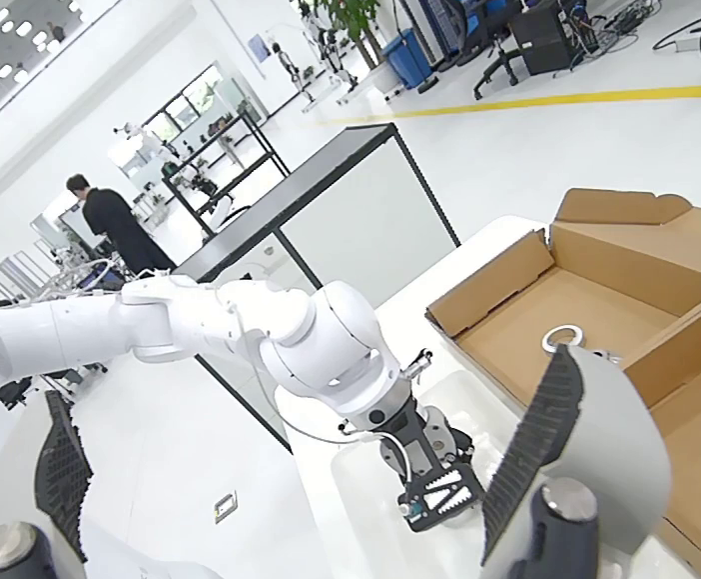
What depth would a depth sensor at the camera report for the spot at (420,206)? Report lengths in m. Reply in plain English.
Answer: Estimated at 1.22m.
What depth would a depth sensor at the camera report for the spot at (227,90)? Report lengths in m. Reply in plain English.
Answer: Estimated at 5.87m.
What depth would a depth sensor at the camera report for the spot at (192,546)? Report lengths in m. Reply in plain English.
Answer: Estimated at 1.80m.
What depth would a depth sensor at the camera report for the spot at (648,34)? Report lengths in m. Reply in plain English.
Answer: Estimated at 3.26m.
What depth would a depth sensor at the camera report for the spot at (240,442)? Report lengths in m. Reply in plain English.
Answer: Estimated at 2.25m.
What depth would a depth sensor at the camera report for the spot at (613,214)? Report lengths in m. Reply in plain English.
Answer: Estimated at 0.78m.
